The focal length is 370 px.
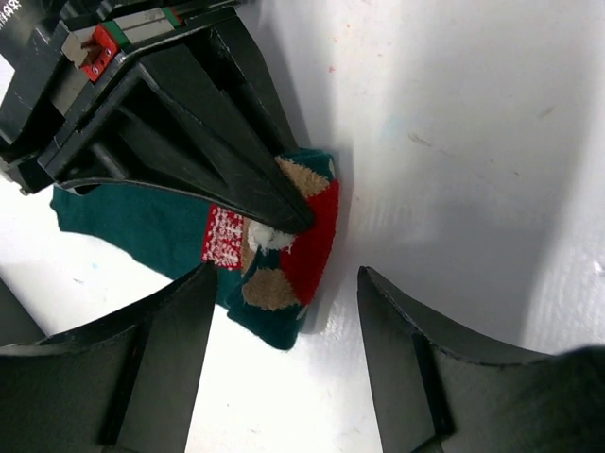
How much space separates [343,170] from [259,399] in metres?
0.13

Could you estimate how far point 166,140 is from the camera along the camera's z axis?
0.447 ft

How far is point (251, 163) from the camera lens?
133mm

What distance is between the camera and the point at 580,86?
0.356 feet

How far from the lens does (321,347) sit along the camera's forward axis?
0.17 meters

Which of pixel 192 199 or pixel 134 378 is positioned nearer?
pixel 134 378

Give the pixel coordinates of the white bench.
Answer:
(454, 142)

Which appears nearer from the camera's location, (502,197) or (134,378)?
(134,378)

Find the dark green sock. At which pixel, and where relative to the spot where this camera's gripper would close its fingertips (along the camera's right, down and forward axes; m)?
(142, 222), offset (-0.093, -0.022, 0.081)

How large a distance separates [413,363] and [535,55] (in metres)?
0.10

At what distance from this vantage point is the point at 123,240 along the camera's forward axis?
24.9 centimetres

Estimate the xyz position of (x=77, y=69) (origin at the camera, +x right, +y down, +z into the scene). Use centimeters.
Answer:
(-7.2, -5.1, 11.7)

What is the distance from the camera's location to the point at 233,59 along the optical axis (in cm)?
13.6

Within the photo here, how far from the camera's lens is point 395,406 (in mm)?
90

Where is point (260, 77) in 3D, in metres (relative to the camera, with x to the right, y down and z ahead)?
(-0.016, -0.059, 0.144)

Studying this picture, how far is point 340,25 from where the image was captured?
151 mm

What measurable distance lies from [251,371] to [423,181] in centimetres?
13.1

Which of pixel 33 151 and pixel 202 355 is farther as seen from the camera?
pixel 33 151

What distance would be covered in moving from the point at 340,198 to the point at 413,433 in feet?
0.33
